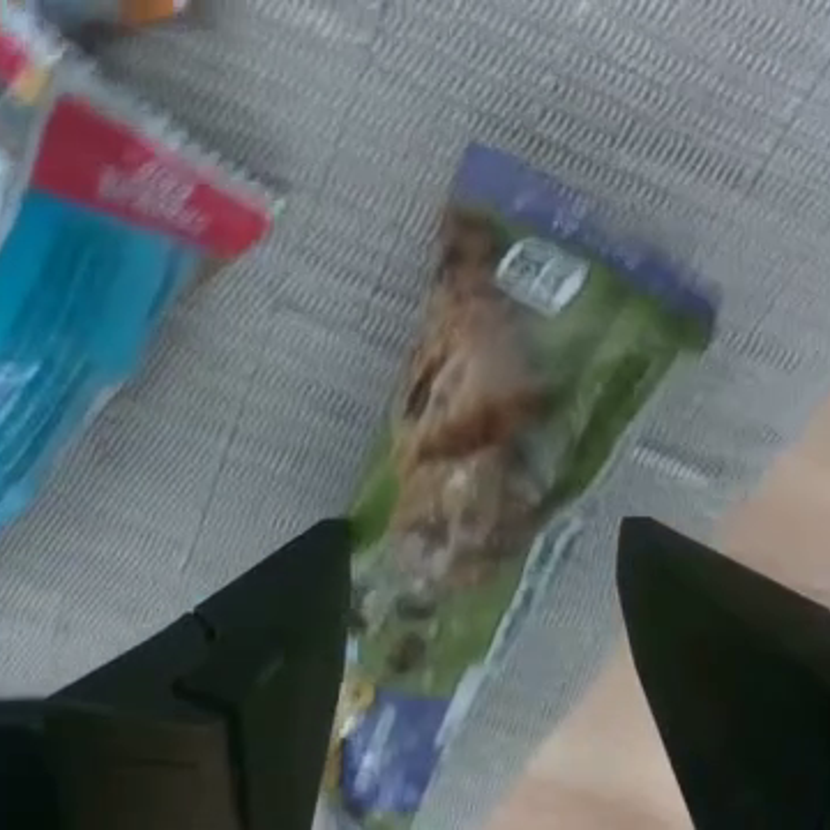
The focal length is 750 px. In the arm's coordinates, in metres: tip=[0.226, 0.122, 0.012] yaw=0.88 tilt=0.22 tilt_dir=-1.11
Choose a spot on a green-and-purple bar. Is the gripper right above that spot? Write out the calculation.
Green-and-purple bar: pixel (508, 439)
Going straight down, the gripper lands at: (486, 527)
Error right in the image ≈ 0.002 m
Error up in the image ≈ 0.015 m
Image right, in the arm's axes = (cos(yaw), sin(yaw)) = (cos(0.88), sin(0.88)) = (0.637, 0.771)
Image up, in the arm's axes = (-sin(yaw), cos(yaw)) = (-0.771, 0.637)
Move = error right × image right + error up × image up = 0.002 × (0.637, 0.771) + 0.015 × (-0.771, 0.637) = (-0.010, 0.011) m
Target = tip + move = (0.226, 0.122) + (-0.010, 0.011) = (0.216, 0.133) m
Distance to move = √((-0.010)² + 0.011²) = 0.015 m
Lined up (within 0.02 m)? 0.015 < 0.02, so yes
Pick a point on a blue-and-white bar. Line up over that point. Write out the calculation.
Blue-and-white bar: pixel (21, 395)
Going straight down, the gripper lands at: (486, 527)
Error right in the image ≈ -0.069 m
Error up in the image ≈ 0.018 m
Image right, in the arm's axes = (cos(yaw), sin(yaw)) = (cos(0.88), sin(0.88)) = (0.637, 0.771)
Image up, in the arm's axes = (-sin(yaw), cos(yaw)) = (-0.771, 0.637)
Move = error right × image right + error up × image up = -0.069 × (0.637, 0.771) + 0.018 × (-0.771, 0.637) = (-0.058, -0.042) m
Target = tip + move = (0.226, 0.122) + (-0.058, -0.042) = (0.168, 0.080) m
Distance to move = √((-0.058)² + (-0.042)²) = 0.072 m
Already lined up (within 0.02 m)? 0.072 ≥ 0.02, so no
